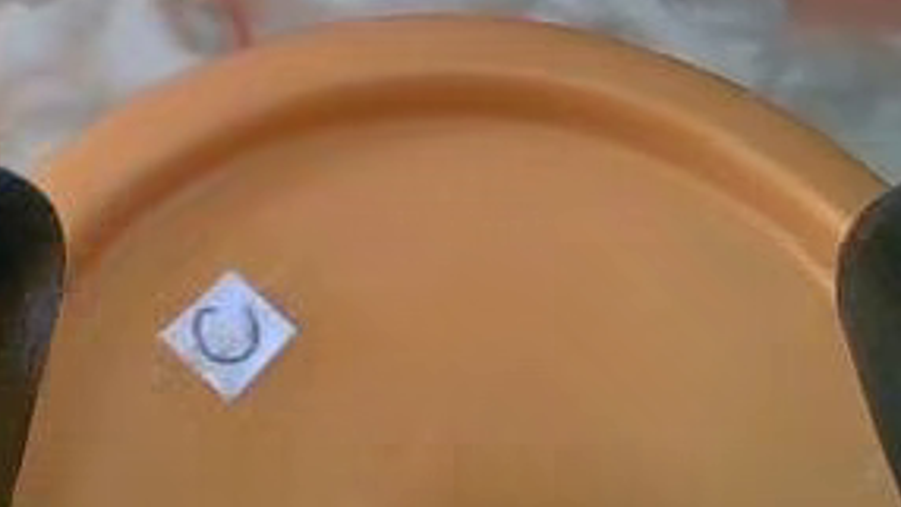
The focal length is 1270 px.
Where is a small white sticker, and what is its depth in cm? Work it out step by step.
Pixel: (228, 338)
Edges: (195, 370), (266, 298)
Apparent size = √((266 − 195)² + (370 − 298)²) = 101 px
Real size ≈ 1.2 cm
Depth = focal length × real size / apparent size = 1270 × 1.2 / 101 = 15.1 cm
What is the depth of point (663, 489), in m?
0.14
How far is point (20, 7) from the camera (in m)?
0.23
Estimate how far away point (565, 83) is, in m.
0.16
